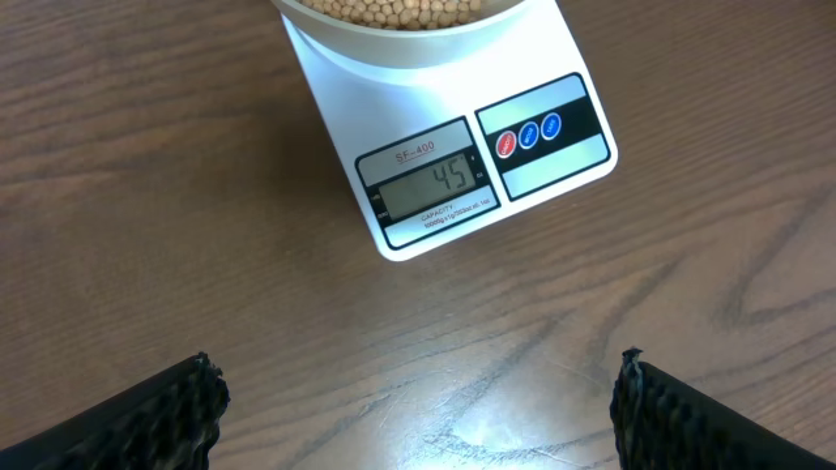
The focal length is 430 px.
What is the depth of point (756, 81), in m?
0.271
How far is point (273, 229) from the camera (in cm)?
24.5
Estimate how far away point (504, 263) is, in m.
0.251
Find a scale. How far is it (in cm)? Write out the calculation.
Pixel: (472, 136)
Edges: (334, 143), (575, 44)
Size in pixels = √((575 − 334)² + (143 − 44)²) = 261 px
True size ≈ 14.9 cm
Distance from the camera = focal length × true size / size in pixels = 430 × 14.9 / 261 = 24.5 cm
